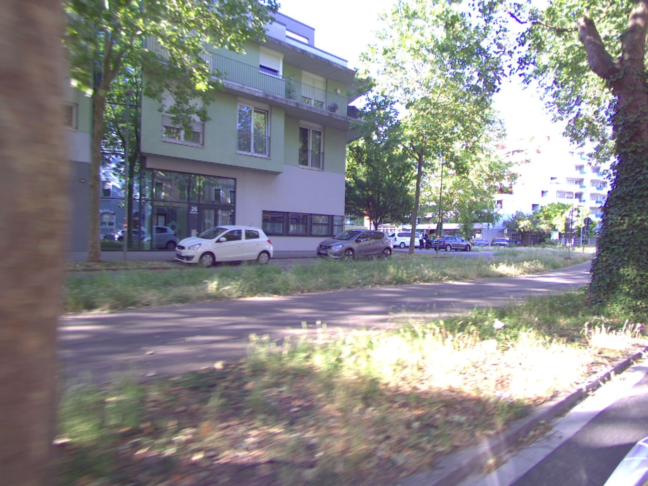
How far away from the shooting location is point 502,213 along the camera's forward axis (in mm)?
71745

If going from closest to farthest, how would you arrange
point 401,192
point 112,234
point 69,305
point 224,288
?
point 69,305 → point 224,288 → point 401,192 → point 112,234

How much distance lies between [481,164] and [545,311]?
4400 centimetres

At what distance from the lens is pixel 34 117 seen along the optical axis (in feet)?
5.20

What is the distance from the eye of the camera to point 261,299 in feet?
23.1

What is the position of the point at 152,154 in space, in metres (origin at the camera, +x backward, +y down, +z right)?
(-18.79, -3.93, -7.87)

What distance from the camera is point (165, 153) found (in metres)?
18.6

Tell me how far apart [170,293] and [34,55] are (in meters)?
5.52

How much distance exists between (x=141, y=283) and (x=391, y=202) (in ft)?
76.6

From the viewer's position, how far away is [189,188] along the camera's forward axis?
2021 cm

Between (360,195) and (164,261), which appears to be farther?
(360,195)

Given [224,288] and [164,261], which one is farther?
[164,261]

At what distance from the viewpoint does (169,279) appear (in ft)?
26.6

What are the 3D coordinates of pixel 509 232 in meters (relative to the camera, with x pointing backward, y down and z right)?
(-79.09, -2.00, 35.48)

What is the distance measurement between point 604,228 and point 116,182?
2022 inches

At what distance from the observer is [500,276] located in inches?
516

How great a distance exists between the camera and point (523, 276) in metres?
13.4

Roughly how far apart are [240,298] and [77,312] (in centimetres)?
247

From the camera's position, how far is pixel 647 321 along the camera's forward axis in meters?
6.80

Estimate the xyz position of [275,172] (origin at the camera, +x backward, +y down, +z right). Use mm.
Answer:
(-23470, -3918, -2778)

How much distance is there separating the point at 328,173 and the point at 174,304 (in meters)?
20.9

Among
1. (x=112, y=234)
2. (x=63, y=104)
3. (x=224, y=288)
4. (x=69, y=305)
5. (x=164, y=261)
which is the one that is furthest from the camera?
(x=112, y=234)

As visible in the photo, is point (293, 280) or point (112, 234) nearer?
point (293, 280)
